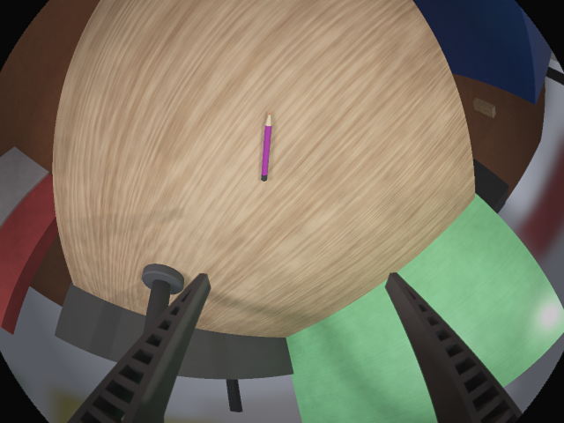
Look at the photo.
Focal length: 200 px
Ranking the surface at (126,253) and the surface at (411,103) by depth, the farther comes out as the surface at (126,253).
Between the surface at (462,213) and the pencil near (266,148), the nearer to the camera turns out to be the pencil near (266,148).
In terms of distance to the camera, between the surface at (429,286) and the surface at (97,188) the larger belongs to the surface at (429,286).
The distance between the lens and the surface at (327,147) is 22.9 centimeters.
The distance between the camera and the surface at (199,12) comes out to 10.5 centimeters.
